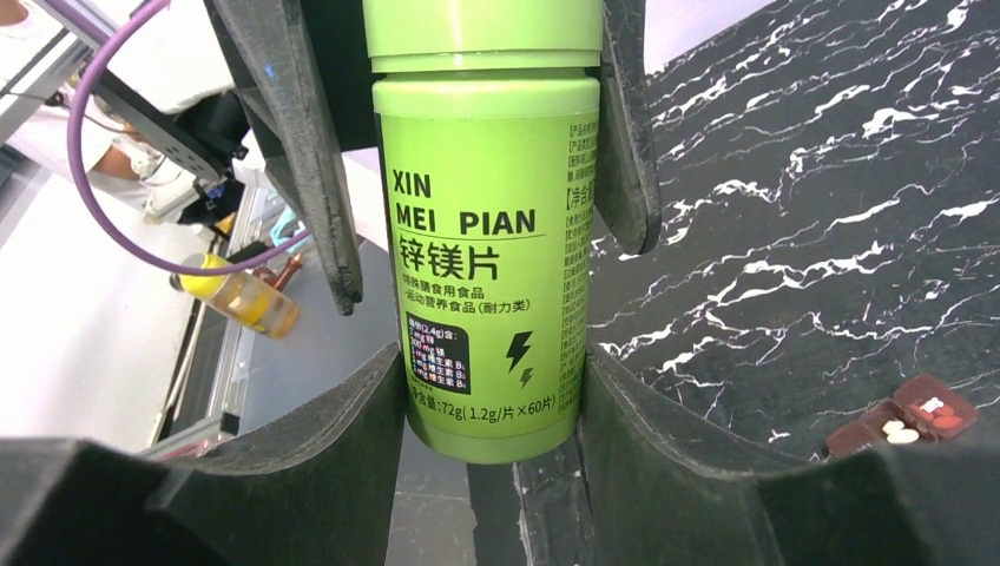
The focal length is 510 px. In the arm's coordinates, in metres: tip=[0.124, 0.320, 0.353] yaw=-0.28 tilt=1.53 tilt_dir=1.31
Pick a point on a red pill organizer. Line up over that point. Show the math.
Red pill organizer: pixel (946, 413)
Going straight down, the gripper lands at: (494, 353)
Gap right in the picture: about 0.176 m
Gap up in the picture: about 0.061 m (as if seen from straight overhead; perspective puts the point's pixel below the landing spot)
Picture right, in the arm's axes = (cos(yaw), sin(yaw)) = (cos(-0.28), sin(-0.28)) = (0.961, -0.276)
Picture up, in the arm's axes = (-sin(yaw), cos(yaw)) = (0.276, 0.961)
Move = gap right * picture right + gap up * picture up = 0.176 * (0.961, -0.276) + 0.061 * (0.276, 0.961) = (0.186, 0.010) m
New position = tip + move = (0.124, 0.320) + (0.186, 0.010) = (0.310, 0.330) m
Length of the move = sqrt(0.186^2 + 0.010^2) = 0.186 m
Lined up before moving (within 0.02 m)? 0.186 >= 0.02, so no
